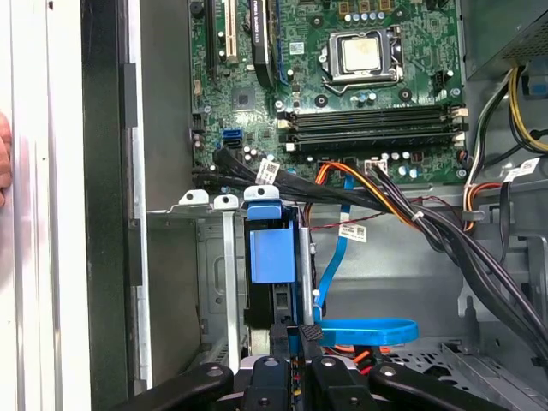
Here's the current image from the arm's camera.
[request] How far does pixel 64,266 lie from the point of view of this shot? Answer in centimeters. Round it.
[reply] 34 cm
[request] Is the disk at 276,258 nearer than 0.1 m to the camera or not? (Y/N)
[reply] N
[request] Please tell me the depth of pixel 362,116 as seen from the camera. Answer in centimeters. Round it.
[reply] 30 cm
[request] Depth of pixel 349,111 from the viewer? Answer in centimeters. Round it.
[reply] 30 cm
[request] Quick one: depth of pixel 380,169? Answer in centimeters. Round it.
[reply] 27 cm
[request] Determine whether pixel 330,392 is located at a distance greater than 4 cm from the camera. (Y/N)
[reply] Y
